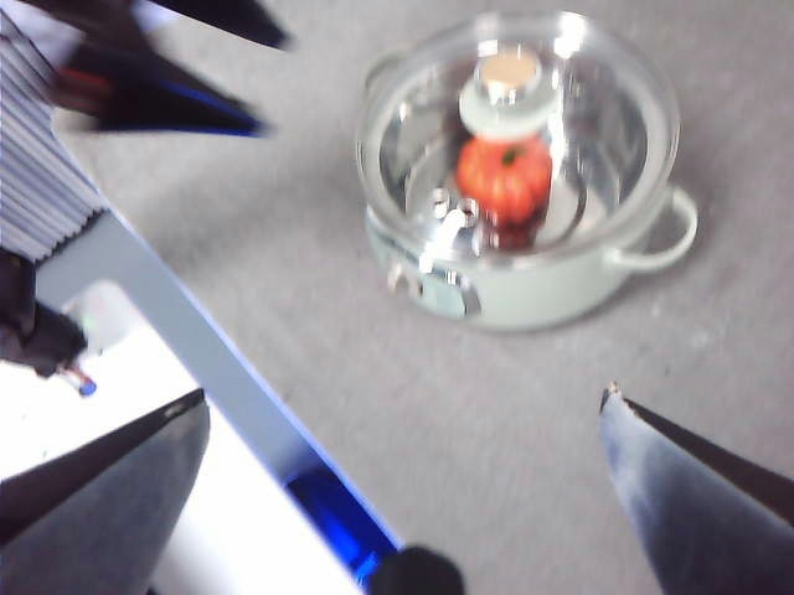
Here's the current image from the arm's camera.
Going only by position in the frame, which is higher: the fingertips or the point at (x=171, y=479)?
The fingertips.
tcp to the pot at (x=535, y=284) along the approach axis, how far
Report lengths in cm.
Around 26.1 centimeters.
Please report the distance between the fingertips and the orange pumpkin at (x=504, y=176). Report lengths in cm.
Around 34.0 centimeters.
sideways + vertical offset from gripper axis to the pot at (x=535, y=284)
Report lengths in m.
Right 0.093 meters, then down 0.065 meters.
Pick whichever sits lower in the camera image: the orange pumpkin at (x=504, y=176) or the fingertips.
The fingertips.
